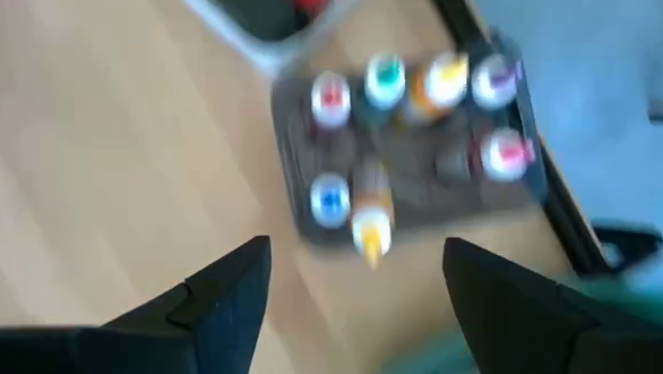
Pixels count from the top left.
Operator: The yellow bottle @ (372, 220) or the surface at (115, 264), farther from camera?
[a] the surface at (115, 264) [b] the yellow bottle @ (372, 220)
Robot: a
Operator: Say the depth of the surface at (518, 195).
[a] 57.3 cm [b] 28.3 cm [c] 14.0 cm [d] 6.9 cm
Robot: b
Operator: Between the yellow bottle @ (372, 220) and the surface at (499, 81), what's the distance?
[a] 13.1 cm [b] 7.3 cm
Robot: a
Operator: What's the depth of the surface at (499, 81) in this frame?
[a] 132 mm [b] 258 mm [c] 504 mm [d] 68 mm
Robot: b
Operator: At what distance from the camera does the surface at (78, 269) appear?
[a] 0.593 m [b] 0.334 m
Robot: b
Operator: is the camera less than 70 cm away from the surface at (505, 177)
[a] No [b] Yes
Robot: b
